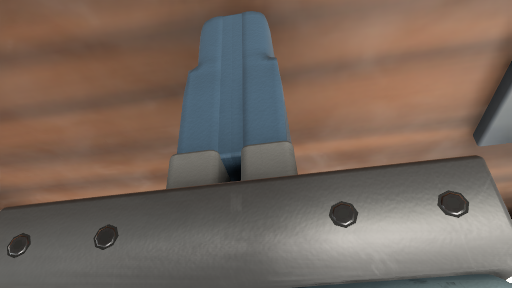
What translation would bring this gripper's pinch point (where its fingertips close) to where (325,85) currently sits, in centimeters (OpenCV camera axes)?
(3.9, -0.1, 6.2)

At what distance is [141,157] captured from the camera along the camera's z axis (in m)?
0.239

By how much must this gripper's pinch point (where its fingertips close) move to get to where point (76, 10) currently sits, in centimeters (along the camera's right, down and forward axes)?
(-6.8, -2.5, 2.1)

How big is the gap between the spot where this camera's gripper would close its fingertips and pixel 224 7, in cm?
3.5

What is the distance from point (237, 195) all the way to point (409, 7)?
12.6cm

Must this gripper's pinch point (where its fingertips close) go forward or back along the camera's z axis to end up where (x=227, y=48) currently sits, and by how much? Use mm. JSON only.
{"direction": "back", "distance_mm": 24}

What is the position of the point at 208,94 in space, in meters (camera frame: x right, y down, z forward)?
(-0.012, -0.012, 0.093)

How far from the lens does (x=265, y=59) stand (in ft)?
0.322

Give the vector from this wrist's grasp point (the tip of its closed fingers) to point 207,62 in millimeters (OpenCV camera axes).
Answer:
(-9, 7, -27)

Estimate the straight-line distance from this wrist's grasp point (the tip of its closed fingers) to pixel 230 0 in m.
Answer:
0.035

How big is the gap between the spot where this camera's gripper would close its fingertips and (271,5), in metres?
0.036

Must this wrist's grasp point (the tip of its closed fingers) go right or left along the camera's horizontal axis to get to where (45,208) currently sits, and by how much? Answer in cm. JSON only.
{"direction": "left", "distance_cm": 3.8}

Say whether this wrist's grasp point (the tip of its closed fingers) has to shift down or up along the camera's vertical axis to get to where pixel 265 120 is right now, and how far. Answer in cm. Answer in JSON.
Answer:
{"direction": "down", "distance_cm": 2.4}

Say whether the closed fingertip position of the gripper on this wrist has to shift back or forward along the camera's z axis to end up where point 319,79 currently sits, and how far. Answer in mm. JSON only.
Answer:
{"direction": "forward", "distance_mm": 58}

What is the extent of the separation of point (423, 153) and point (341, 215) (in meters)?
0.208

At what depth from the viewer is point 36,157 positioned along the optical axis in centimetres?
23.5

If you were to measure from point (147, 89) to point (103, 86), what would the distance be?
2.1 centimetres

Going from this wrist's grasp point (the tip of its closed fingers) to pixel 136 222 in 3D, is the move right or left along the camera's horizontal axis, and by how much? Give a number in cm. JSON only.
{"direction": "left", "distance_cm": 1.8}

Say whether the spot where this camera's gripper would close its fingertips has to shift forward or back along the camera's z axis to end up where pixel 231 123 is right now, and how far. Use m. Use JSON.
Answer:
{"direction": "back", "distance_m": 0.040}

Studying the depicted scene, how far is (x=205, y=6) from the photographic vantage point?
0.150 metres
